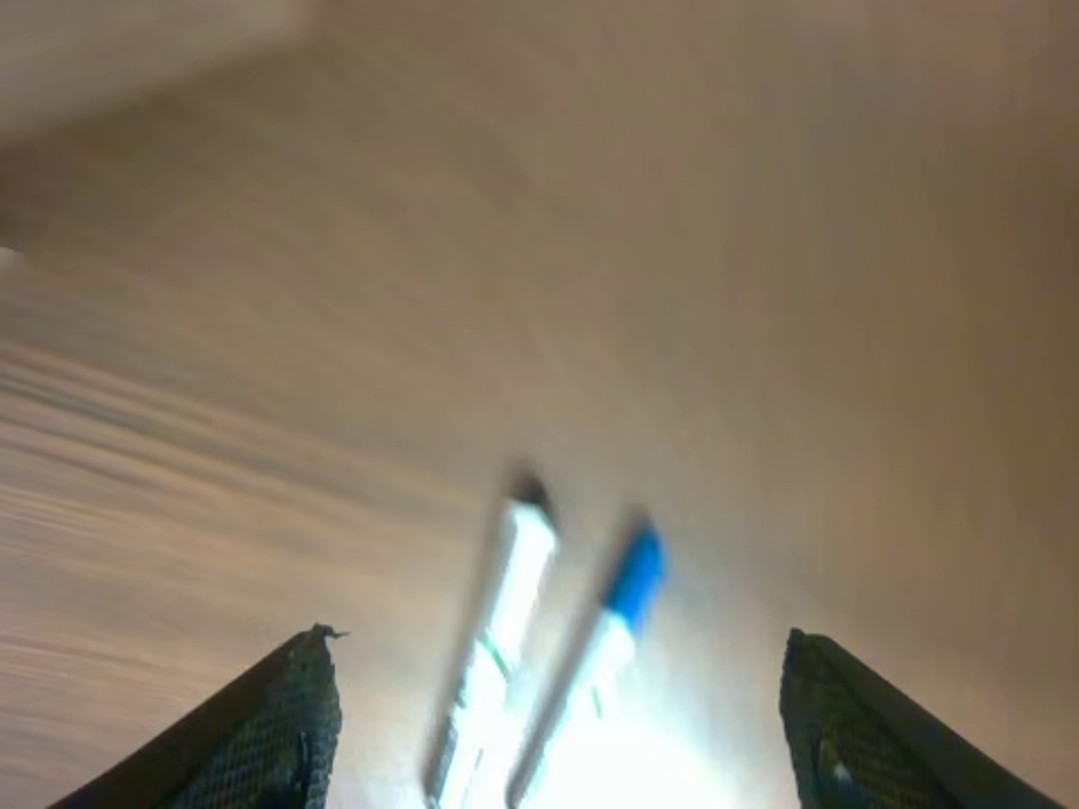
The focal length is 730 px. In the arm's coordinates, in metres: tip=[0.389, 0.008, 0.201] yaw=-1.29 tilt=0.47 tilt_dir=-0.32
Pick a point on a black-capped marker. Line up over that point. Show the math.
Black-capped marker: at (493, 641)
Where the gripper would land: (424, 462)
Gap right in the image ≈ 0.028 m
Gap up in the image ≈ -0.077 m
Image right, in the arm's axes = (cos(yaw), sin(yaw)) = (cos(-1.29), sin(-1.29)) = (0.277, -0.961)
Image up, in the arm's axes = (-sin(yaw), cos(yaw)) = (0.961, 0.277)
Move = gap right · image right + gap up · image up = 0.028 · (0.277, -0.961) + (-0.077) · (0.961, 0.277) = (-0.066, -0.048) m
Target = tip + move = (0.389, 0.008) + (-0.066, -0.048) = (0.323, -0.040) m
Distance to move = √((-0.066)² + (-0.048)²) = 0.082 m
Lined up already (within 0.02 m)? 0.082 ≥ 0.02, so no
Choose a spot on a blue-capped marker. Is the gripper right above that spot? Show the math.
Blue-capped marker: at (605, 630)
Where the gripper would land: (424, 462)
Gap right in the image ≈ 0.076 m
Gap up in the image ≈ -0.074 m
Image right, in the arm's axes = (cos(yaw), sin(yaw)) = (cos(-1.29), sin(-1.29)) = (0.277, -0.961)
Image up, in the arm's axes = (-sin(yaw), cos(yaw)) = (0.961, 0.277)
Move = gap right · image right + gap up · image up = 0.076 · (0.277, -0.961) + (-0.074) · (0.961, 0.277) = (-0.050, -0.094) m
Target = tip + move = (0.389, 0.008) + (-0.050, -0.094) = (0.339, -0.086) m
Distance to move = √((-0.050)² + (-0.094)²) = 0.106 m
Lined up (within 0.02 m)? 0.106 ≥ 0.02, so no
